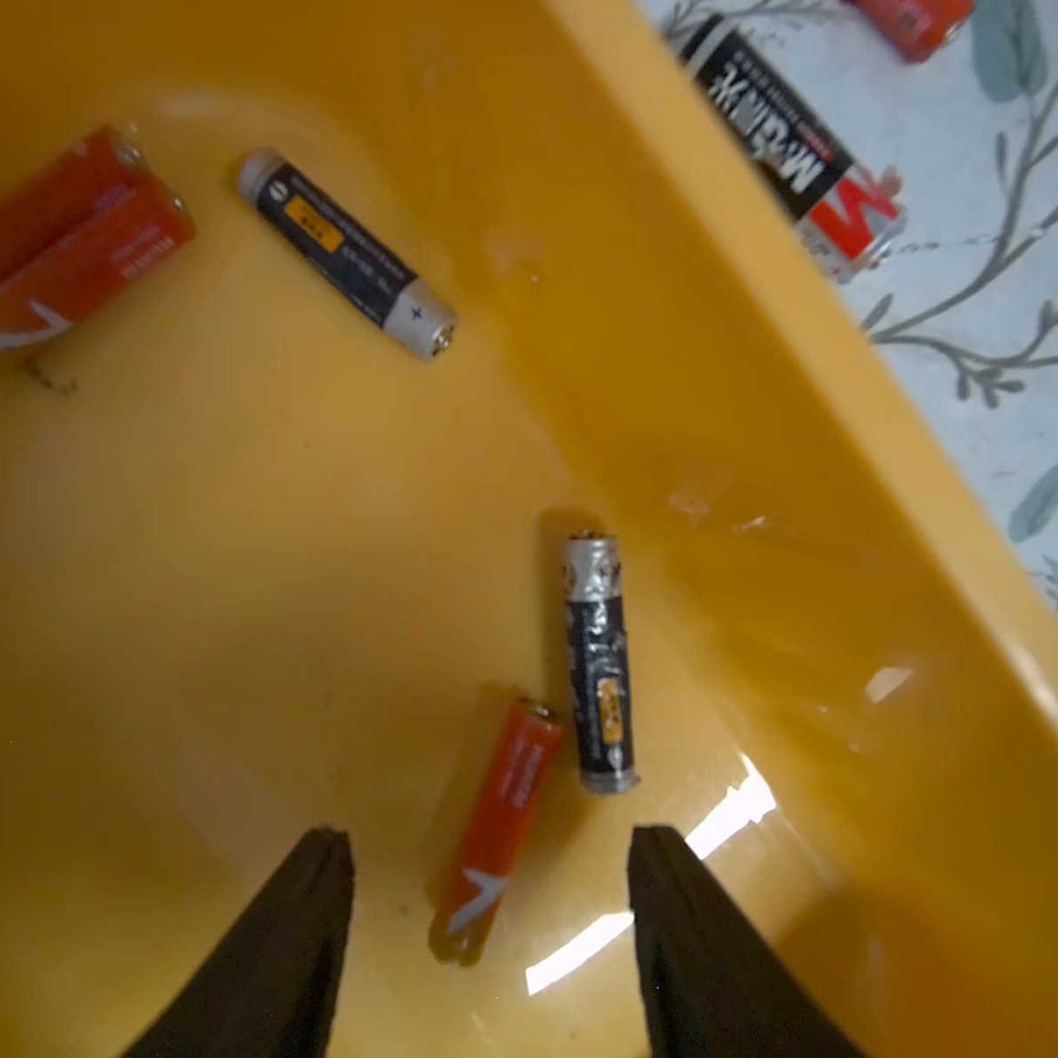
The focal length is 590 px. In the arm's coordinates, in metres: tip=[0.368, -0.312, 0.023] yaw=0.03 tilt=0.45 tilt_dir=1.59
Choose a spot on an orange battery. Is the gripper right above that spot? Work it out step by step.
Orange battery: at (531, 740)
Going straight down, the gripper lands at: (506, 841)
Error right in the picture ≈ 0.004 m
Error up in the picture ≈ 0.016 m
Picture right, in the arm's axes = (cos(yaw), sin(yaw)) = (cos(0.03), sin(0.03)) = (1.000, 0.030)
Picture up, in the arm's axes = (-sin(yaw), cos(yaw)) = (-0.030, 1.000)
Move = error right × picture right + error up × picture up = 0.004 × (1.000, 0.030) + 0.016 × (-0.030, 1.000) = (0.004, 0.016) m
New position = tip + move = (0.368, -0.312) + (0.004, 0.016) = (0.372, -0.296) m
Distance to move = √(0.004² + 0.016²) = 0.016 m
Lined up (within 0.02 m)? 0.016 < 0.02, so yes
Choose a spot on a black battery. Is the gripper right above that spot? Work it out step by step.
Black battery: at (589, 553)
Going straight down, the gripper lands at: (506, 841)
Error right in the picture ≈ 0.013 m
Error up in the picture ≈ 0.046 m
Picture right, in the arm's axes = (cos(yaw), sin(yaw)) = (cos(0.03), sin(0.03)) = (1.000, 0.030)
Picture up, in the arm's axes = (-sin(yaw), cos(yaw)) = (-0.030, 1.000)
Move = error right × picture right + error up × picture up = 0.013 × (1.000, 0.030) + 0.046 × (-0.030, 1.000) = (0.012, 0.046) m
New position = tip + move = (0.368, -0.312) + (0.012, 0.046) = (0.380, -0.266) m
Distance to move = √(0.012² + 0.046²) = 0.048 m
Lined up (within 0.02 m)? 0.048 ≥ 0.02, so no
